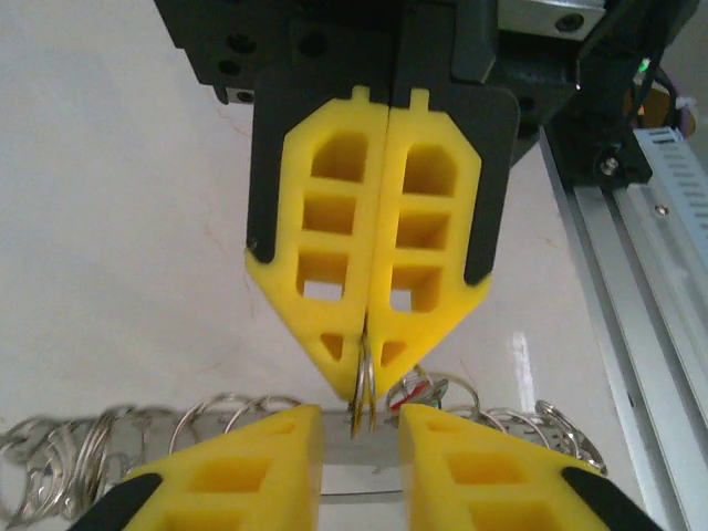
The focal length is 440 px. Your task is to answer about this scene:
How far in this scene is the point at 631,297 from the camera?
0.289 m

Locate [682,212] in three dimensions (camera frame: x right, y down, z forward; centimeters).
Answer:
(25.0, -4.0, 32.9)

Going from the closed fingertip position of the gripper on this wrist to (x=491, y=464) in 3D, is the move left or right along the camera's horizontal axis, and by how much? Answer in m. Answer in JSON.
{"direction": "right", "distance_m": 0.021}

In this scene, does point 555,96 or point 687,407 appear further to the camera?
point 687,407

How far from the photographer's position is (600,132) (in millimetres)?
361

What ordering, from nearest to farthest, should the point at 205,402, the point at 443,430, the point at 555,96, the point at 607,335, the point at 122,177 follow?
the point at 443,430, the point at 555,96, the point at 205,402, the point at 607,335, the point at 122,177

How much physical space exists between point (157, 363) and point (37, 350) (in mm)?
78

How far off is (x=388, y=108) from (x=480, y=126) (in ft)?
0.060

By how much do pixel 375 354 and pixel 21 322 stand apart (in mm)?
289

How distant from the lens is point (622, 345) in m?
0.269

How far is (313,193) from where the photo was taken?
0.085 m

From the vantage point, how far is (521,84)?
0.360ft

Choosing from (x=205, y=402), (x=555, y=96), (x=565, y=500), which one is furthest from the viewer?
(x=205, y=402)

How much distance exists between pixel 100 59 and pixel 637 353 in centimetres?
55.8

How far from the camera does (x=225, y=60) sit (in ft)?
0.347

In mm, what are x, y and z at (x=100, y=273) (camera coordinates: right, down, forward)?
(-176, 6, 299)

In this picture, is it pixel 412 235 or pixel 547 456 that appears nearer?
pixel 547 456

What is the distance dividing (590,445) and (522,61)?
20.9cm

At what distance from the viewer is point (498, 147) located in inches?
3.38

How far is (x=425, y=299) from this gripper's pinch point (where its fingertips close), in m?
0.031

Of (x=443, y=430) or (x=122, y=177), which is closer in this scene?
(x=443, y=430)

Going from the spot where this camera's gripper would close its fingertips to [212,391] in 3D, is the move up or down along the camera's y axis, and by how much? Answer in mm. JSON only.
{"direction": "down", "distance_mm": 38}

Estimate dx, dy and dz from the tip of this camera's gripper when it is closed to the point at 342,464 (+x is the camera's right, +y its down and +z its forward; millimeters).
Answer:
(-8, 66, 125)

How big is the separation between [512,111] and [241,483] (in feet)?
0.274

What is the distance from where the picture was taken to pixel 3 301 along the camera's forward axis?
287mm

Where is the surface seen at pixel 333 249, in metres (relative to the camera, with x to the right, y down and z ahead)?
(-0.004, -0.003, 0.087)

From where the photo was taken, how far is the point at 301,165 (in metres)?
0.085
